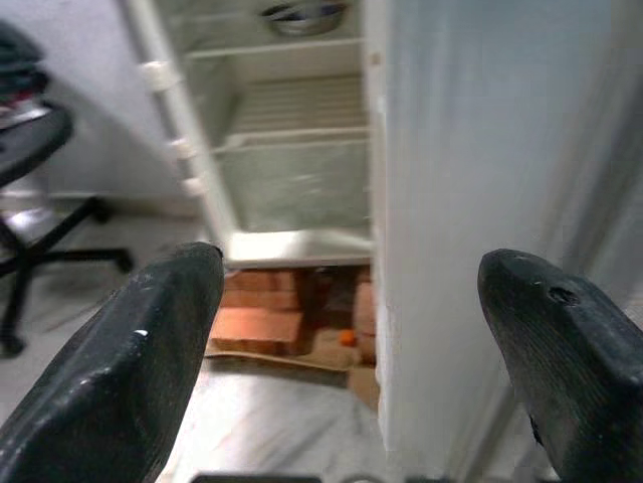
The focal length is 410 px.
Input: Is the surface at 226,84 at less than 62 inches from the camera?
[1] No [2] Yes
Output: 2
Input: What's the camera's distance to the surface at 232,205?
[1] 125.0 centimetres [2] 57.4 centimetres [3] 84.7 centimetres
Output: 3
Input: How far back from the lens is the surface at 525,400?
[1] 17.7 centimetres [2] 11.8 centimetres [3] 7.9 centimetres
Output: 3
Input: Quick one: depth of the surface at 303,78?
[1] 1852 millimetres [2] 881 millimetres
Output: 2
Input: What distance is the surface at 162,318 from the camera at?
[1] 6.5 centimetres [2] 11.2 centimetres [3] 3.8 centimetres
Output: 1
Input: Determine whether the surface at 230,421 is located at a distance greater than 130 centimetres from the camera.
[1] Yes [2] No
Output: 2
